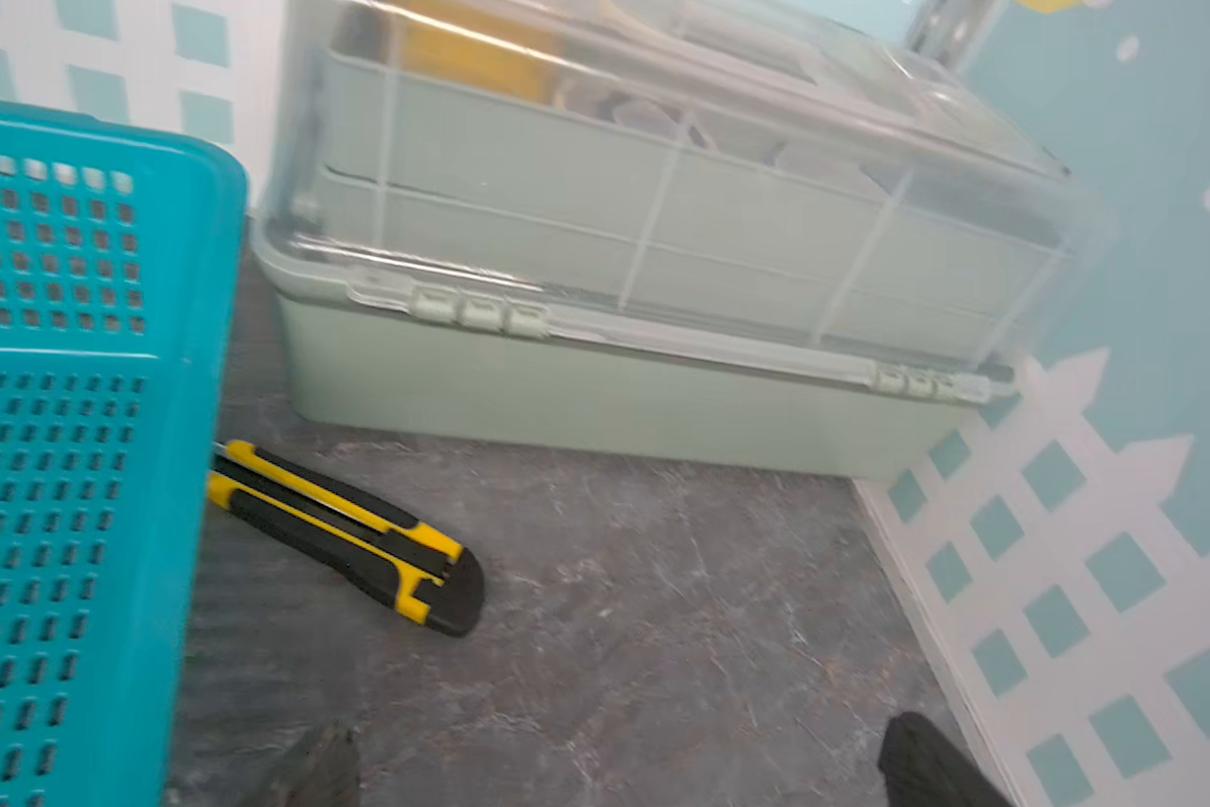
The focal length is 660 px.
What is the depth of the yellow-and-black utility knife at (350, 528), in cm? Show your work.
Actual size ≈ 3.6 cm
Edges: (329, 565), (371, 494)
Apparent size = √((371 - 329)² + (565 - 494)²) = 82 px
Distance from the camera = focal length × actual size / apparent size = 660 × 3.6 / 82 = 29.0 cm
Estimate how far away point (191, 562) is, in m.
0.18
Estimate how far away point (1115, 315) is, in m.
0.36
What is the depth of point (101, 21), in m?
0.41
